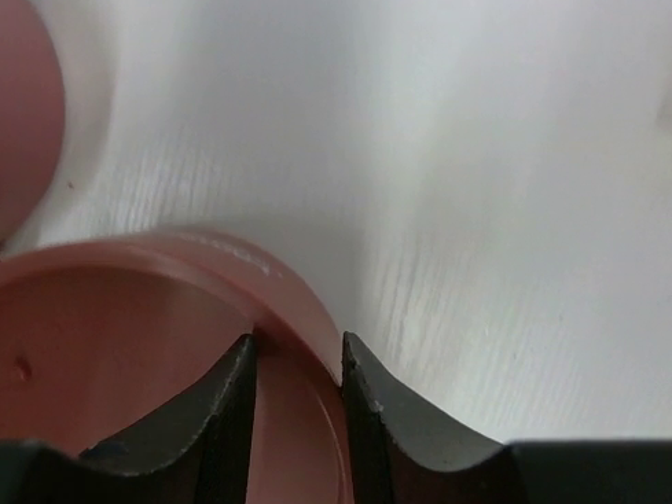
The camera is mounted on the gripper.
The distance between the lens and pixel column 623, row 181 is 22.8cm.
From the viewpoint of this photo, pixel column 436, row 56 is 22.1cm away.
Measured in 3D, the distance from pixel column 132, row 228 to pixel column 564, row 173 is 18.3cm.
